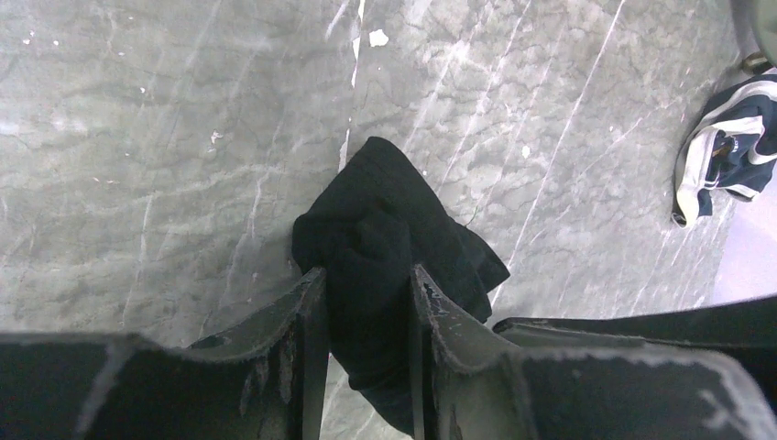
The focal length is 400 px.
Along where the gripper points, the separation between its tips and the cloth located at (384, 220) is 1.3 centimeters.
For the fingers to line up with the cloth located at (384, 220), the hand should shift 0.5 centimeters right.
